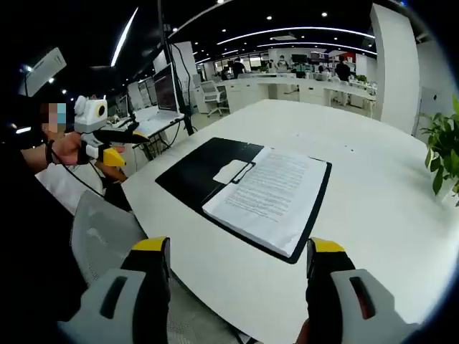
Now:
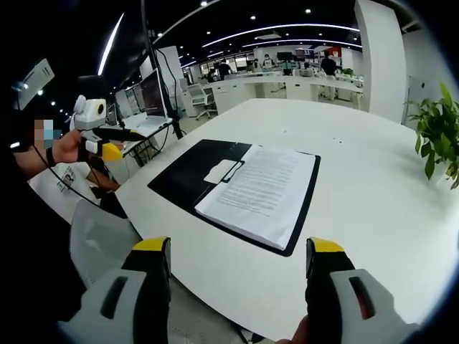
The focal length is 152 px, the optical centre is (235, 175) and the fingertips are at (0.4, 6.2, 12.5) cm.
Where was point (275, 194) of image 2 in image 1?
[284, 199]
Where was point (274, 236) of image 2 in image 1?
[281, 243]
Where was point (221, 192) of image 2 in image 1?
[230, 193]
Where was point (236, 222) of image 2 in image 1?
[243, 225]
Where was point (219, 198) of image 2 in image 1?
[228, 199]
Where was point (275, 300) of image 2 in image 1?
[277, 307]
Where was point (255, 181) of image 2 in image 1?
[265, 184]
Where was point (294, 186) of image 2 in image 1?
[304, 193]
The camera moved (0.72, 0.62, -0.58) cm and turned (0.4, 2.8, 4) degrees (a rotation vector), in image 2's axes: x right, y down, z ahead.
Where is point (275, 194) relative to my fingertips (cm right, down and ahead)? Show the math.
Match in image 1: (284, 199)
Lens distortion: small
Without the rotation = (284, 199) rotated by (-0.4, -2.8, -4) degrees = (278, 197)
Disparity in x = 278 − 275 = 3 px, too small to triangulate
Depth ≈ 32.4 cm
Right of the camera ≈ 8.8 cm
Down from the camera ≈ 4.3 cm
From the fingertips = (right, down, depth) − fingertips = (8.8, 4.3, 32.4) − (0.4, 6.2, 12.5) = (8.4, -1.9, 19.9) cm
Between the fingers? no
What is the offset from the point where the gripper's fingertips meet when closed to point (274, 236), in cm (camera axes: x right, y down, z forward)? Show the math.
Match in image 1: (281, 243)
Lens distortion: small
Without the rotation = (281, 243) rotated by (-0.4, -2.8, -4) degrees = (278, 240)
Disparity in x = 278 − 274 = 4 px, too small to triangulate
Depth ≈ 24.6 cm
Right of the camera ≈ 7.0 cm
Down from the camera ≈ 11.0 cm
From the fingertips = (right, down, depth) − fingertips = (7.0, 11.0, 24.6) − (0.4, 6.2, 12.5) = (6.6, 4.8, 12.1) cm
Between the fingers? no
